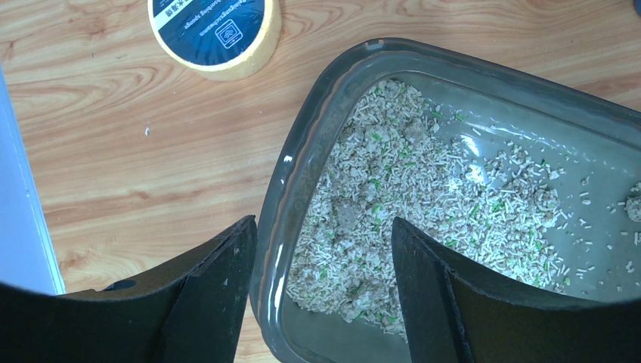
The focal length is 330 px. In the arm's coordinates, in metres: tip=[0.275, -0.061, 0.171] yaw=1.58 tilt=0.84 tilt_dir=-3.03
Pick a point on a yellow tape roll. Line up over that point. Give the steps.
Yellow tape roll: pixel (215, 31)
Spot straight below the gripper: (341, 195)
Offset right in the image: about -0.104 m
Offset up in the image: about 0.133 m
Image right, in the arm's axes = (cos(yaw), sin(yaw)) = (cos(1.58), sin(1.58)) = (-0.009, 1.000)
Image up, in the arm's axes = (-sin(yaw), cos(yaw)) = (-1.000, -0.009)
Move = offset right * image right + offset up * image up = -0.104 * (-0.009, 1.000) + 0.133 * (-1.000, -0.009) = (-0.132, -0.105) m
Goal = tip + move = (0.275, -0.061) + (-0.132, -0.105) = (0.143, -0.166) m
Length of the move = sqrt((-0.132)^2 + (-0.105)^2) = 0.169 m
Lined up before the move (within 0.02 m)? 0.169 >= 0.02, so no
